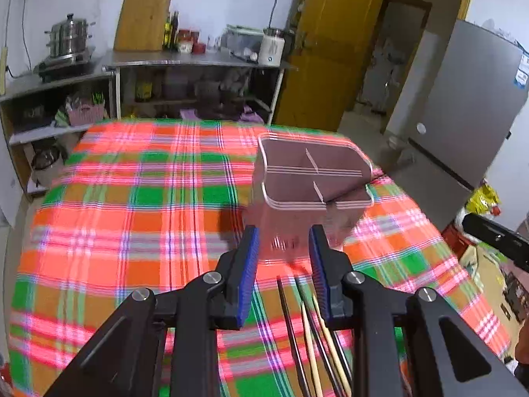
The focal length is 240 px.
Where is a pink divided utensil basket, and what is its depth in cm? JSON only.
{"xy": [298, 176], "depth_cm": 29.2}
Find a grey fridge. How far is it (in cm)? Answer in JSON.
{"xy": [480, 89], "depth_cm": 83.4}
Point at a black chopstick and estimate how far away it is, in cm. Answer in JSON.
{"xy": [281, 292], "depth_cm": 27.5}
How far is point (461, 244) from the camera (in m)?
1.09
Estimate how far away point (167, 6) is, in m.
1.09
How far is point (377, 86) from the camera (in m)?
3.68
